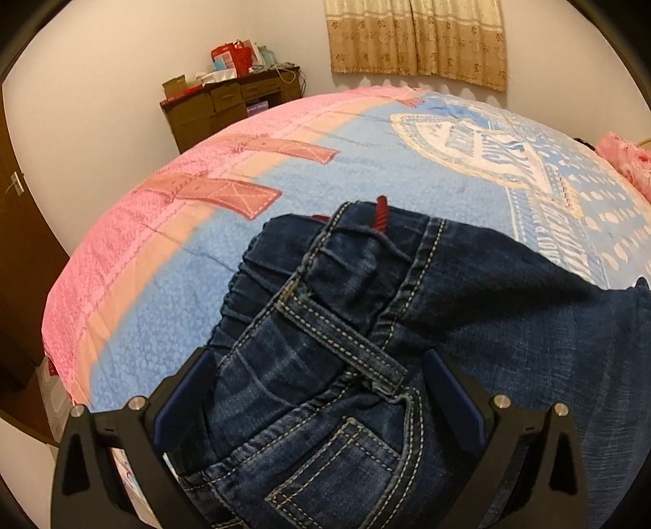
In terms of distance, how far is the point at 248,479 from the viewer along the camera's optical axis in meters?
0.09

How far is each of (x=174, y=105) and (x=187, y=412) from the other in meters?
2.05

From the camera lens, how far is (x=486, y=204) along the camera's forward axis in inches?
7.85

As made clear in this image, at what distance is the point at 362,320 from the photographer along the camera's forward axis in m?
0.12

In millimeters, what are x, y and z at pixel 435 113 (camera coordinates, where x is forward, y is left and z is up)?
(445, -278, 391)

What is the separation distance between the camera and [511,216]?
18.4 cm

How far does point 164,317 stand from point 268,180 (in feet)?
0.55

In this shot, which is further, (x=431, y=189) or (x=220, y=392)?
(x=431, y=189)

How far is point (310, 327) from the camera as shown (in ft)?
0.40

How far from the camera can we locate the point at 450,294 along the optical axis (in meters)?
0.10

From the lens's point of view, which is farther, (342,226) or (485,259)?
(342,226)

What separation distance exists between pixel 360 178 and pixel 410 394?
208 mm

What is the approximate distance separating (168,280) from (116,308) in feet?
0.20

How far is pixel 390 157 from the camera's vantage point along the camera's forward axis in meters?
0.27

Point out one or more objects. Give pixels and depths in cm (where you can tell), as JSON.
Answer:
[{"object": "brown dresser", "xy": [228, 106], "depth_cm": 132.0}, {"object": "curtain", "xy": [414, 36]}, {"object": "dark door", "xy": [16, 203]}]

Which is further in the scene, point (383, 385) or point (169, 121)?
point (169, 121)

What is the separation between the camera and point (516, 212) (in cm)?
18.7

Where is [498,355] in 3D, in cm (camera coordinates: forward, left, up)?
(9.3, -8.7, -3.7)
